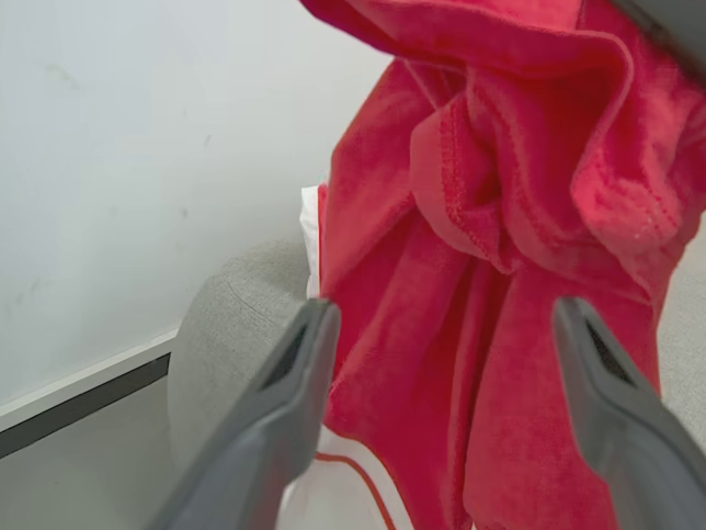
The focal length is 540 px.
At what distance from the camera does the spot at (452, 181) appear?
15 cm.
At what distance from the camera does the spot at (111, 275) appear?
70 cm.
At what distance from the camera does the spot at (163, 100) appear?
65 cm.
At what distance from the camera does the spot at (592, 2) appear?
14 cm.
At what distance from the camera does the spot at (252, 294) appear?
49 cm.
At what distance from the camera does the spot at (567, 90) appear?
13 cm.
